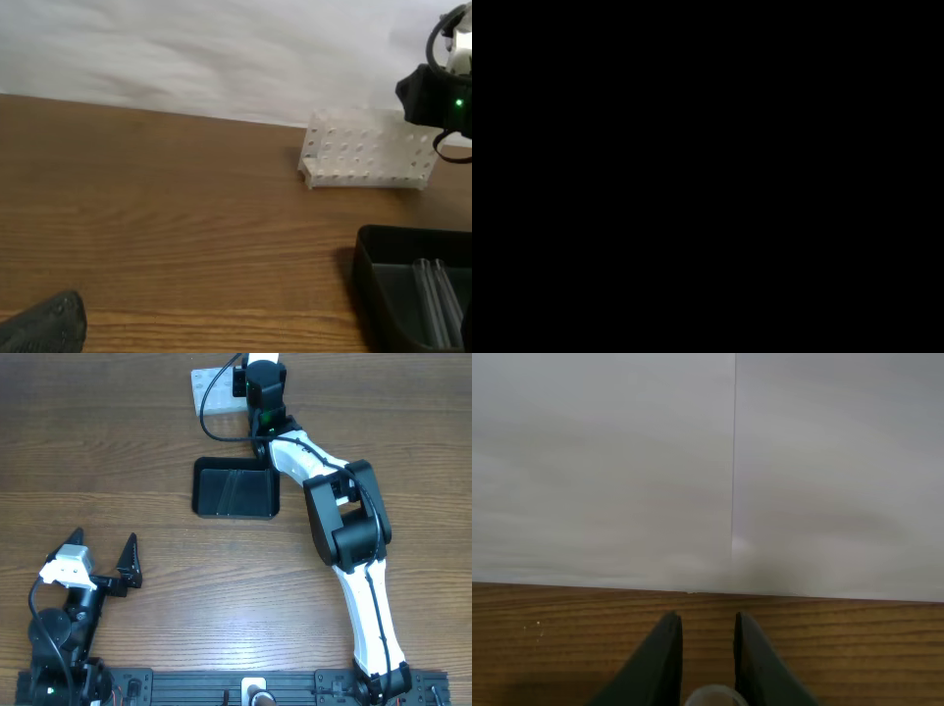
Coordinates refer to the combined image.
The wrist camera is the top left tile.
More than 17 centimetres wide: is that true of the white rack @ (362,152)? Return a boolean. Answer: false
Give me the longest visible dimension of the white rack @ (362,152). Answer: ~16.9 centimetres
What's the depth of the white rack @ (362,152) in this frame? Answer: ~49.5 centimetres
